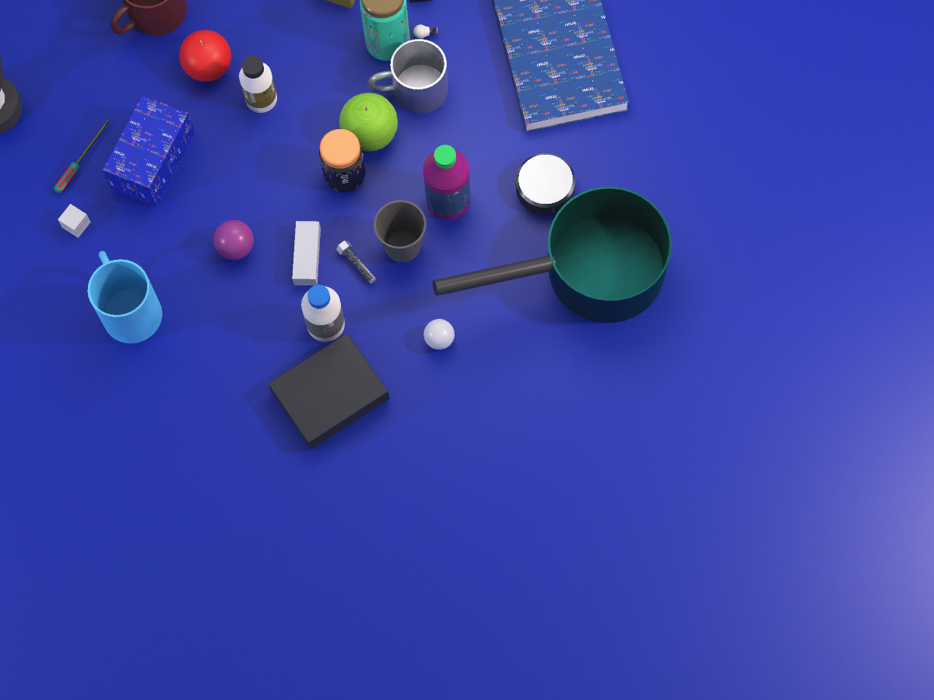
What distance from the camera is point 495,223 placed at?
2890 millimetres

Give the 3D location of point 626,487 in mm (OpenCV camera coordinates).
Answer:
(218, 188, 2755)

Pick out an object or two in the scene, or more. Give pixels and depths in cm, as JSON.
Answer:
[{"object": "ball", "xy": [233, 239], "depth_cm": 283.2}, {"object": "block", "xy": [74, 220], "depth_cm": 287.4}]

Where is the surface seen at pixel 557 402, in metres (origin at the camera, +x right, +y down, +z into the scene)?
(0.126, 0.073, 2.798)

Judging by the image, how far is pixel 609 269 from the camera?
285.8 cm

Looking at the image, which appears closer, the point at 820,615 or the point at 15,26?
the point at 820,615

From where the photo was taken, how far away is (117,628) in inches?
106.53

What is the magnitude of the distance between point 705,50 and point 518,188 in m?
0.36

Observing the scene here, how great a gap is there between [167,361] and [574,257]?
59.2 cm

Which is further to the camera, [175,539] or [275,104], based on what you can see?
[275,104]

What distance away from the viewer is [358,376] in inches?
109.43

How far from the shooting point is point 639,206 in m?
2.82

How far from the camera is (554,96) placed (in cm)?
292.4

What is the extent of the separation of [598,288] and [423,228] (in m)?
0.26

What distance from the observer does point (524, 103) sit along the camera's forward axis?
115.03 inches

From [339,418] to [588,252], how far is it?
431 millimetres

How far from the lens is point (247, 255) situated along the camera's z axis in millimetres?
2882
